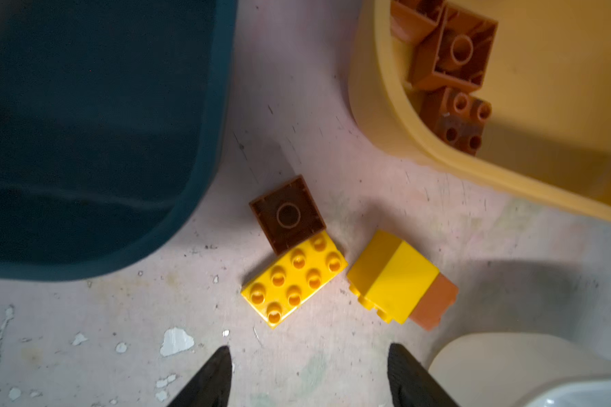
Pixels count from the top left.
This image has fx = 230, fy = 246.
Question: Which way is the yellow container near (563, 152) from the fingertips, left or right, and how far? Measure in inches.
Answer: Right by 7.5 inches.

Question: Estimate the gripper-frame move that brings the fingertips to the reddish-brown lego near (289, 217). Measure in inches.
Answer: Left by 0.4 inches, up by 1.1 inches, forward by 2.2 inches.

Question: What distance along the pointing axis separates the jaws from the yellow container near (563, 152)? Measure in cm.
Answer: About 11.1 centimeters.

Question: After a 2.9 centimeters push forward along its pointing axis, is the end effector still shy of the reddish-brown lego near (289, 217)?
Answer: Yes.

